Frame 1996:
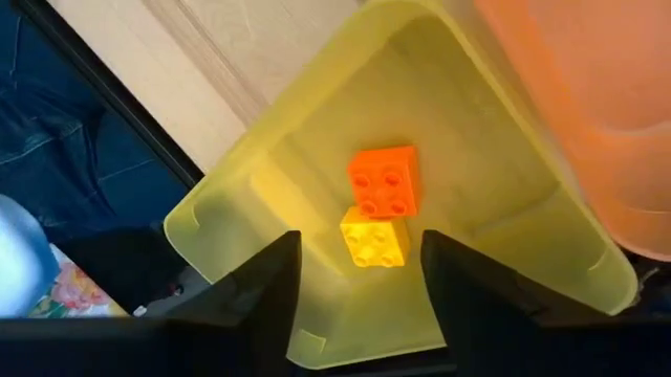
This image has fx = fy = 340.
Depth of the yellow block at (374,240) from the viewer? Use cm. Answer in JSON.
{"estimate_cm": 19.2}

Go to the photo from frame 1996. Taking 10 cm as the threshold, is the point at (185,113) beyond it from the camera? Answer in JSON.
{"estimate": true}

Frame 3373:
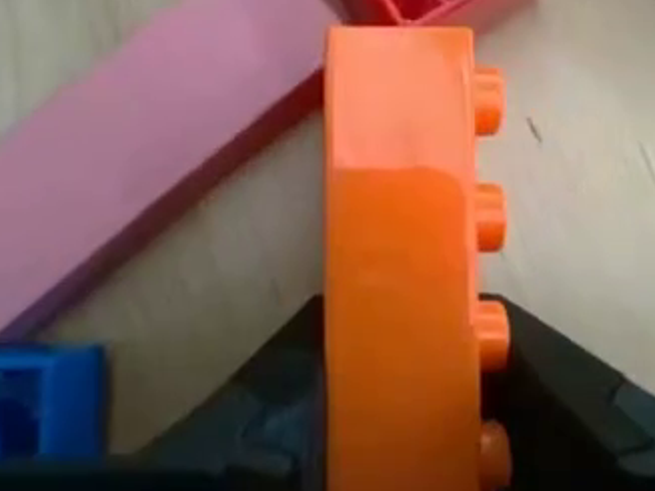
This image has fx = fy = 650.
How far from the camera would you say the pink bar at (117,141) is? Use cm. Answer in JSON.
{"estimate_cm": 10.0}

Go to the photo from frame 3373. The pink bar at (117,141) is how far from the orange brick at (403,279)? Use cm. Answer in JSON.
{"estimate_cm": 5.0}

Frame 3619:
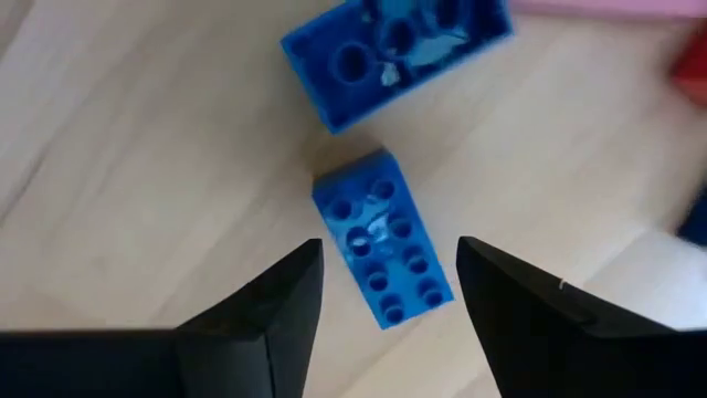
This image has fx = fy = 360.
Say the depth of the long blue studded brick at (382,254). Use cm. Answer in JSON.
{"estimate_cm": 13.0}

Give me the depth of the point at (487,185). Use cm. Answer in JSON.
{"estimate_cm": 14.7}

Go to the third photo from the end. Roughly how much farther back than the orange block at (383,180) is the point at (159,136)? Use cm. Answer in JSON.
{"estimate_cm": 9.3}

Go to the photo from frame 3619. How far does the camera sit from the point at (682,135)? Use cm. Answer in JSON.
{"estimate_cm": 14.6}

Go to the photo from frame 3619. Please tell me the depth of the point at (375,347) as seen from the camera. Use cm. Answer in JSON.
{"estimate_cm": 16.9}

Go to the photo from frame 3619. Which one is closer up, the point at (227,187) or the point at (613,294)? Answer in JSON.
{"estimate": "point at (227,187)"}

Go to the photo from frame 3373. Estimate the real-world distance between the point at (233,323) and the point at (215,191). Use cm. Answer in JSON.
{"estimate_cm": 2.3}

